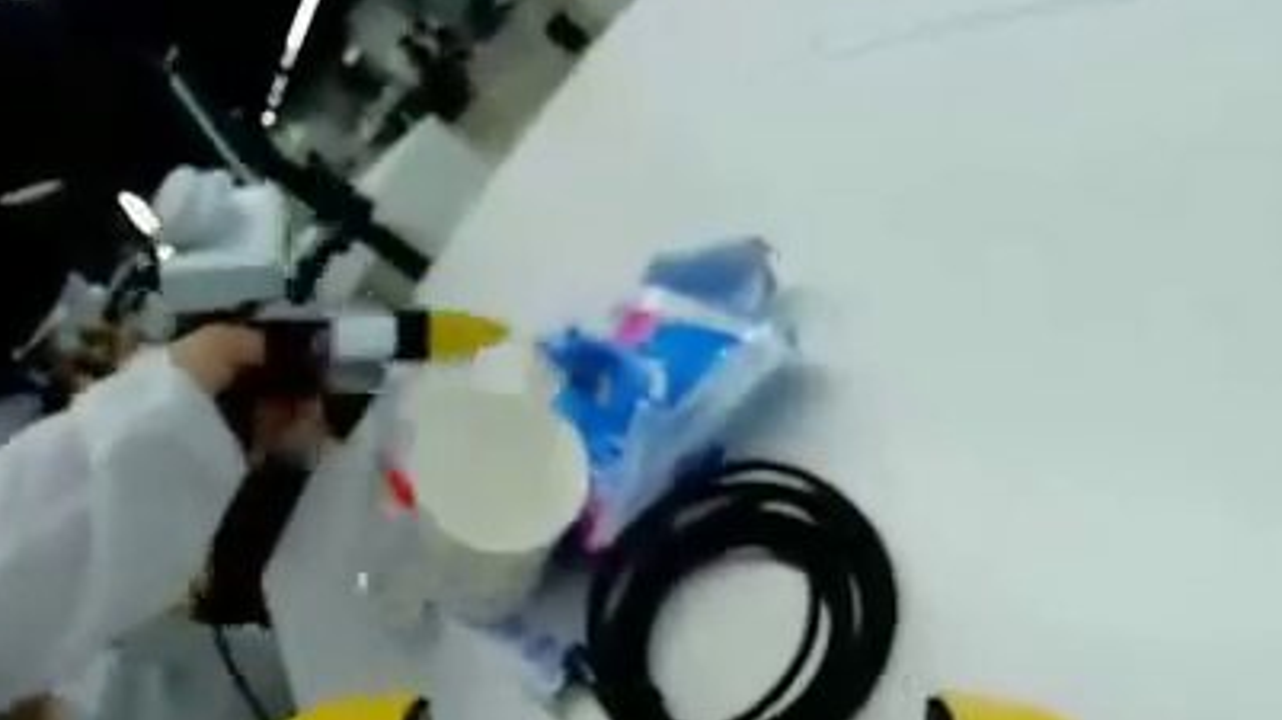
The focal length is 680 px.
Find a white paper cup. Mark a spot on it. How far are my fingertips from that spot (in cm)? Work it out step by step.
Where the fingertips would meet: at (715, 677), depth ~ 12.8 cm
White paper cup: at (500, 468), depth ~ 24.1 cm
Forward = object depth - fingertip depth = 24.1 - 12.8 = 11.3 cm
Right of the fingertips ~ -6.9 cm
Down from the fingertips ~ -3.1 cm
Total distance = sqrt(forward**2 + right**2 + down**2) = sqrt(11.3**2 + (-6.9)**2 + (-3.1)**2) = 13.6 cm
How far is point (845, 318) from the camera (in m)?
0.27
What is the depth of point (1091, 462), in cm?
16.5
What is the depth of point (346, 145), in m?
4.60
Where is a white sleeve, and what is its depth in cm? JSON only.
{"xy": [145, 468], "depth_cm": 23.7}
